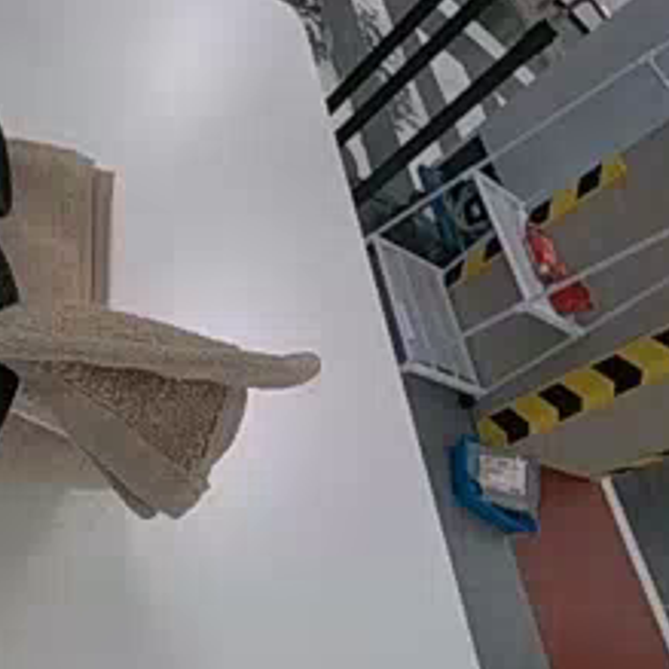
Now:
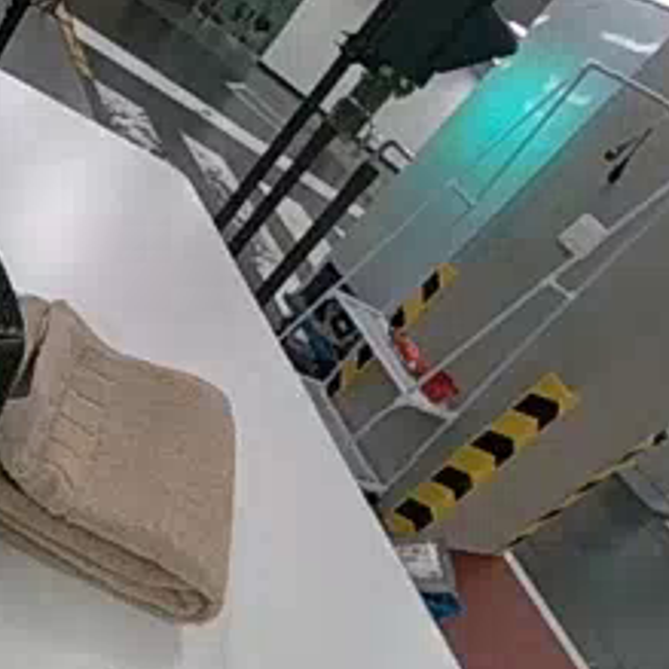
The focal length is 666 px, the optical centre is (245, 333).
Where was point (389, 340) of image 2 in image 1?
[524, 237]
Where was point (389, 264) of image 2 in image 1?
[550, 145]
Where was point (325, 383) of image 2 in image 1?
[444, 270]
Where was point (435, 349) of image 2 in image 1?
[580, 254]
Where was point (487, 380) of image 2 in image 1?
[632, 299]
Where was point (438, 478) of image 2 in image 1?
[545, 394]
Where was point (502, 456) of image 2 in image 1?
[625, 385]
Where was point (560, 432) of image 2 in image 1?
out of view
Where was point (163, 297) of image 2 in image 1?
[230, 177]
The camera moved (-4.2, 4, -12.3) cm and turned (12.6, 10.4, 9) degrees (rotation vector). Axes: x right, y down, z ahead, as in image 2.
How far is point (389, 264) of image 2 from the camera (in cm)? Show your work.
Match in image 1: (550, 145)
Lens distortion: small
Corrected for the turn = (550, 145) rotated by (-12.6, -10.4, -9) degrees = (386, 271)
Shift in y = 271 - 264 = 7 px, too small to triangulate
Depth by eye ≈ 273.3 cm
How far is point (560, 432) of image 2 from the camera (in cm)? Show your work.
Match in image 1: out of view, so can't triangulate
Depth by eye ≈ 223.7 cm
